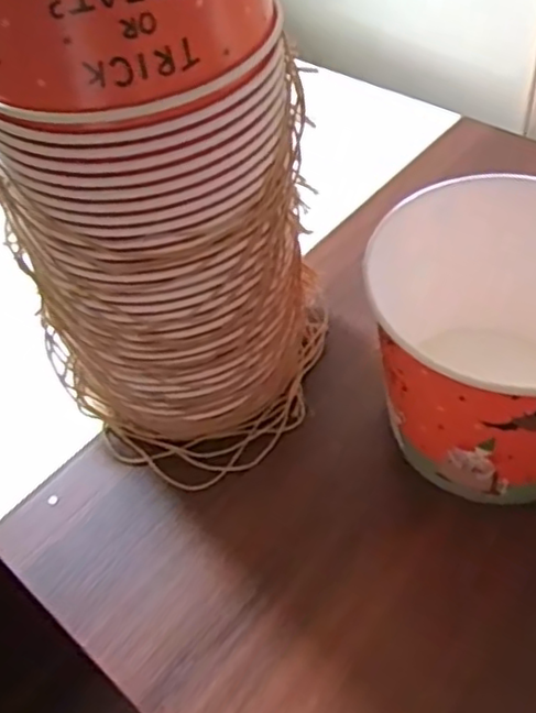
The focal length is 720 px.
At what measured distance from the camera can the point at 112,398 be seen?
0.48 metres

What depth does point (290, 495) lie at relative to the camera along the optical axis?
18.21 inches

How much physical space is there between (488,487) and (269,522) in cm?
13.0

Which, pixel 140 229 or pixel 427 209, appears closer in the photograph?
pixel 140 229

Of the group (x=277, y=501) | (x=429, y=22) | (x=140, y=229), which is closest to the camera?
(x=140, y=229)

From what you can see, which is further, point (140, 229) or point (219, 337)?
point (219, 337)

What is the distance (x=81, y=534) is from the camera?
0.46 metres

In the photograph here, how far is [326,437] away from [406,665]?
0.14 metres

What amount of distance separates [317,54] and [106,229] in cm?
40.5

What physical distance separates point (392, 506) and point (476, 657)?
0.09 meters

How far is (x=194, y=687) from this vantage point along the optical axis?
0.40 m

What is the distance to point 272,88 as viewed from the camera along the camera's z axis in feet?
1.19

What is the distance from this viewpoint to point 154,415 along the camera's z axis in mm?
481

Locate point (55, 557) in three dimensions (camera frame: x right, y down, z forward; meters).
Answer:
(-0.125, 0.116, 0.452)

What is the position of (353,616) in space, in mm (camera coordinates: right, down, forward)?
(47, 138, 415)

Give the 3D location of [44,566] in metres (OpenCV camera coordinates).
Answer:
(-0.130, 0.119, 0.448)

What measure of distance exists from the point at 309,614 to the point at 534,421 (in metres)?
0.16

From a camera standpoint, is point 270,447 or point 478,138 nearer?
point 270,447

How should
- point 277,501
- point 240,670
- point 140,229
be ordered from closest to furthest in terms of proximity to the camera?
point 140,229, point 240,670, point 277,501

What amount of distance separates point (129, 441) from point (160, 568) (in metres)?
0.09

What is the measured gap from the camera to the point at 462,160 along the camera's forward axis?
669 mm

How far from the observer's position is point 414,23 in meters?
0.68

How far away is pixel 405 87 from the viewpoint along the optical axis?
0.73 meters
